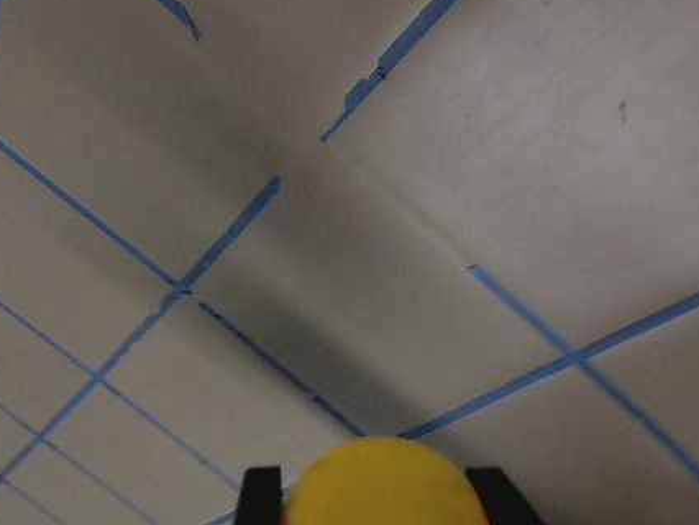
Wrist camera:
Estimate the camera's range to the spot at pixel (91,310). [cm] 76.7
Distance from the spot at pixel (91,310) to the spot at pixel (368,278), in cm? 33.4
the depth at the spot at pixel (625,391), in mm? 558
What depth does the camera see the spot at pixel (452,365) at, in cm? 61.2
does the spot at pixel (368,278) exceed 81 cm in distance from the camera no
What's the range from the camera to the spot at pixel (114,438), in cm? 94.7
